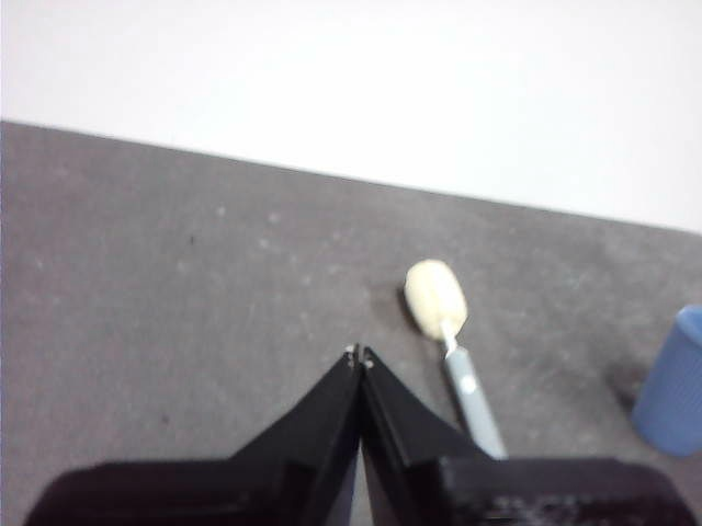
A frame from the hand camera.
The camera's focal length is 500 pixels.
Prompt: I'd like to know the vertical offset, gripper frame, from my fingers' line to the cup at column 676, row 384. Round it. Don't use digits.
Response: seventeen centimetres down

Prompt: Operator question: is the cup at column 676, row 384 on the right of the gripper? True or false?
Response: true

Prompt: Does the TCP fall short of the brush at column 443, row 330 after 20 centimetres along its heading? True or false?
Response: true

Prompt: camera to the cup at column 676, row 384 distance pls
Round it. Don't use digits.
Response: forty-one centimetres

